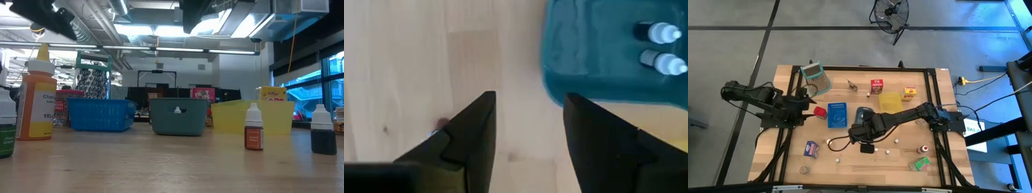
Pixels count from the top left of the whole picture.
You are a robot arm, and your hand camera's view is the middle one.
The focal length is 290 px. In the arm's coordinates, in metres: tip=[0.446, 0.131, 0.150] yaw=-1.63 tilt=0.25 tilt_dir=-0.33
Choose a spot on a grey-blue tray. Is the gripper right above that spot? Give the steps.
Grey-blue tray: pixel (559, 49)
Where the gripper would land: (505, 54)
Gap right in the picture ≈ 0.049 m
Gap up in the picture ≈ 0.005 m
Picture right, in the arm's axes = (cos(yaw), sin(yaw)) = (cos(-1.63), sin(-1.63)) = (-0.059, -0.998)
Picture up, in the arm's axes = (-sin(yaw), cos(yaw)) = (0.998, -0.059)
Move = gap right × picture right + gap up × picture up = 0.049 × (-0.059, -0.998) + 0.005 × (0.998, -0.059) = (0.002, -0.049) m
New position = tip + move = (0.446, 0.131) + (0.002, -0.049) = (0.448, 0.082) m
Distance to move = √(0.002² + (-0.049)²) = 0.049 m
Lined up (within 0.02 m)? 0.049 ≥ 0.02, so no
